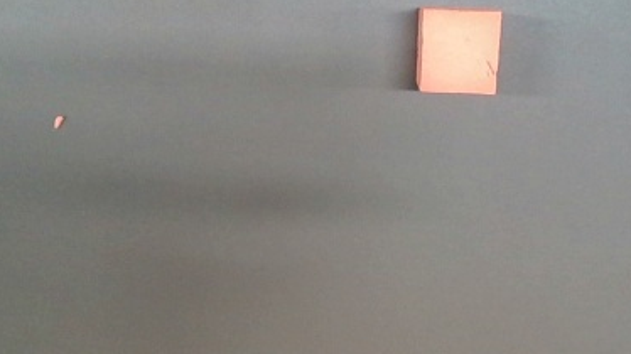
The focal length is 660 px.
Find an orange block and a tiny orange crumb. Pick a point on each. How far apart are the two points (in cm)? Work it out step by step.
Orange block: pixel (458, 53), depth ≈ 49.4 cm
Tiny orange crumb: pixel (59, 123), depth ≈ 57.6 cm
Difference in the image plane ≈ 34.4 cm
Depth difference = 57.6 - 49.4 = 8.2 cm
Distance = sqrt(difference in the image plane^2 + depth difference^2) = sqrt(34.4^2 + 8.2^2) = 35.4 cm
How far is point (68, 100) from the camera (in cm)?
56.9
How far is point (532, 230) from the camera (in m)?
0.59
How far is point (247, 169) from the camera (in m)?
0.58
